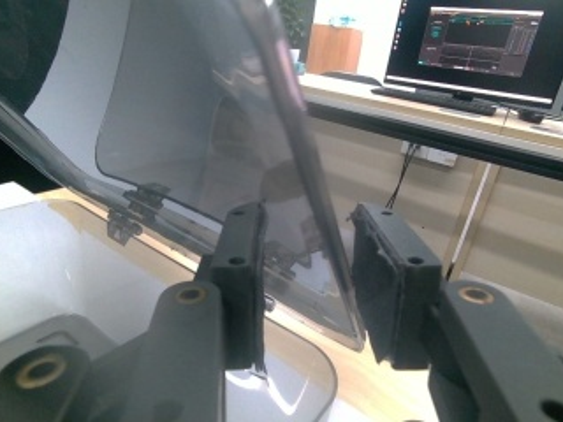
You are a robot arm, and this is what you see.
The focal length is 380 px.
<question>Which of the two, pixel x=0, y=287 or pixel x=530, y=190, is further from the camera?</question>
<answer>Pixel x=530, y=190 is the farther one.</answer>
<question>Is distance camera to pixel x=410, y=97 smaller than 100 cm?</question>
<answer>nope</answer>
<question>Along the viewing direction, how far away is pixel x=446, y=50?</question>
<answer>It's about 143.5 cm away.</answer>
